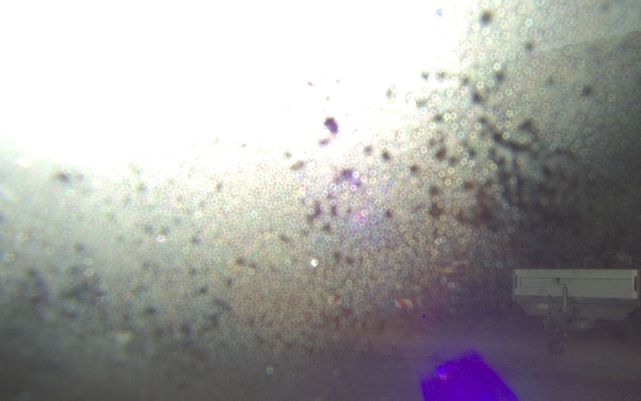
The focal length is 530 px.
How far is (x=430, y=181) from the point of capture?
70.5 ft

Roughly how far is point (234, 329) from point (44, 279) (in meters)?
9.38

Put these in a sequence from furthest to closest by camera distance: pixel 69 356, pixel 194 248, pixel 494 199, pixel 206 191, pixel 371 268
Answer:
pixel 206 191
pixel 194 248
pixel 494 199
pixel 371 268
pixel 69 356

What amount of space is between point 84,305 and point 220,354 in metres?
5.12

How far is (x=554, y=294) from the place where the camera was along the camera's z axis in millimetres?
7737

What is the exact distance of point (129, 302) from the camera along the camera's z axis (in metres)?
15.4

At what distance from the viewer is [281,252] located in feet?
38.2

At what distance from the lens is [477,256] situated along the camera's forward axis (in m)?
11.7

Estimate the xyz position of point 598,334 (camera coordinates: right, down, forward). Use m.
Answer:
(4.87, 2.23, 8.64)

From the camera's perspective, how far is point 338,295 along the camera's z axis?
31.8 feet

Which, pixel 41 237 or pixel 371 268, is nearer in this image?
pixel 371 268

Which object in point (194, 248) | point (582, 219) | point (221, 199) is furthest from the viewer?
point (221, 199)

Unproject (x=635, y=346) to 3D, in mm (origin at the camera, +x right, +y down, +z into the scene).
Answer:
(4802, 2119, 7437)

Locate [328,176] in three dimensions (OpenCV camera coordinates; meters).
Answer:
(0.40, -0.94, 22.08)

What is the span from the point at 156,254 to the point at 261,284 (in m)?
12.5

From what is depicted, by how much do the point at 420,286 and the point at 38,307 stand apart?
1034 cm

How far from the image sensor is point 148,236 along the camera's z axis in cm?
2263

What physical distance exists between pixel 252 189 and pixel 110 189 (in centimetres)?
795

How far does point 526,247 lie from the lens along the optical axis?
1592cm

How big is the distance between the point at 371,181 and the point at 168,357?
15.1 m

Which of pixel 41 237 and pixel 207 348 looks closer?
pixel 207 348

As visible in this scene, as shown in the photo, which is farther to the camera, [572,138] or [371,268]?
[572,138]

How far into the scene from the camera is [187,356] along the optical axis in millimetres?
8134
